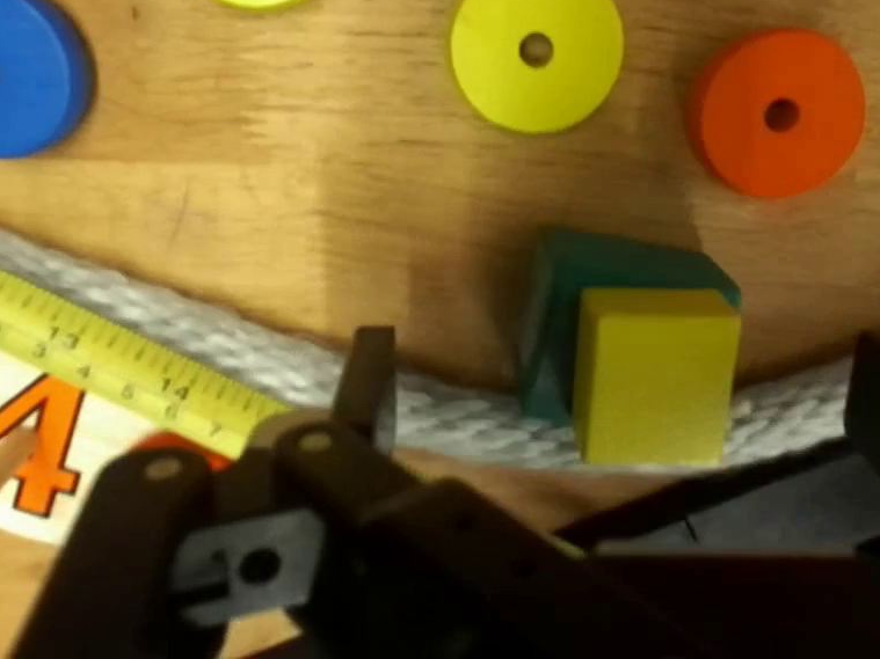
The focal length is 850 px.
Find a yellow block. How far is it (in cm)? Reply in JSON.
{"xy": [661, 336], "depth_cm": 16.4}
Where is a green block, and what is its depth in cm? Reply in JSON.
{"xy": [583, 261], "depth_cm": 18.2}
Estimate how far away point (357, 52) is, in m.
0.19
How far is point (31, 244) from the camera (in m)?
0.19
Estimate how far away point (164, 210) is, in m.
0.20
